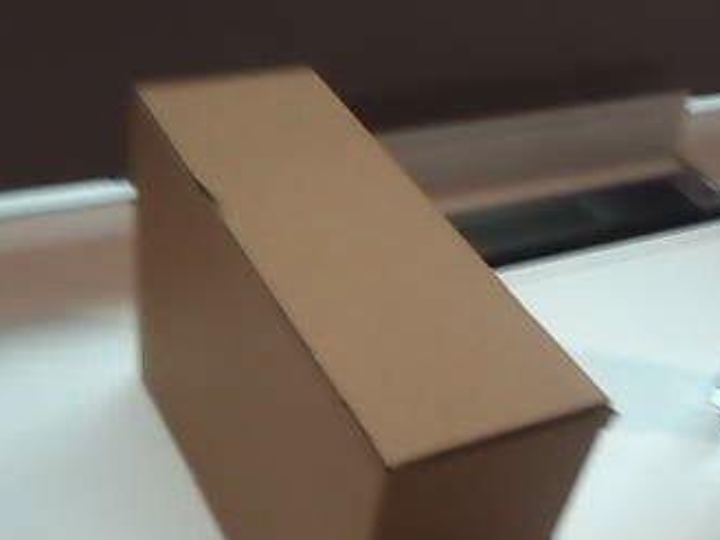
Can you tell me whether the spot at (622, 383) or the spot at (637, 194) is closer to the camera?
the spot at (622, 383)
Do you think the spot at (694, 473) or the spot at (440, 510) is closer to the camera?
the spot at (440, 510)
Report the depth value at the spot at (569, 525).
about 20.6 inches
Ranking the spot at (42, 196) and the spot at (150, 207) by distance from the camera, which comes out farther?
the spot at (42, 196)
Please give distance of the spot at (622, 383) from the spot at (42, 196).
about 15.8 inches
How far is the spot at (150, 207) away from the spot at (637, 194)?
about 19.1 inches
